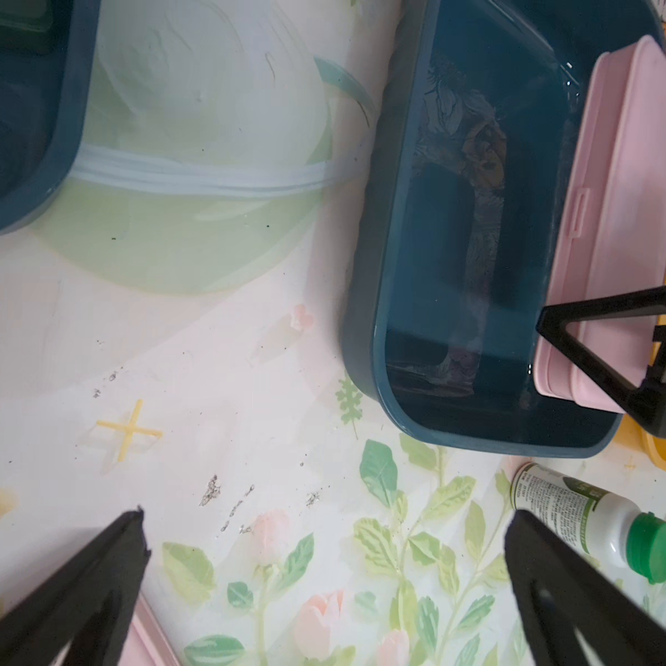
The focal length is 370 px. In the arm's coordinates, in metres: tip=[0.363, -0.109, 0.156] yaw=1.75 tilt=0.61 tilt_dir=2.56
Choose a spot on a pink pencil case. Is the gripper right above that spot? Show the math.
Pink pencil case: pixel (617, 225)
Going straight down, the gripper lands at: (226, 403)
Error right in the picture ≈ 0.219 m
Error up in the picture ≈ 0.099 m
Picture right, in the arm's axes = (cos(yaw), sin(yaw)) = (cos(1.75), sin(1.75)) = (-0.178, 0.984)
Picture up, in the arm's axes = (-sin(yaw), cos(yaw)) = (-0.984, -0.178)
Move = error right × picture right + error up × picture up = 0.219 × (-0.178, 0.984) + 0.099 × (-0.984, -0.178) = (-0.136, 0.198) m
New position = tip + move = (0.363, -0.109) + (-0.136, 0.198) = (0.227, 0.089) m
Distance to move = √((-0.136)² + 0.198²) = 0.240 m
Lined up (within 0.02 m)? 0.240 ≥ 0.02, so no
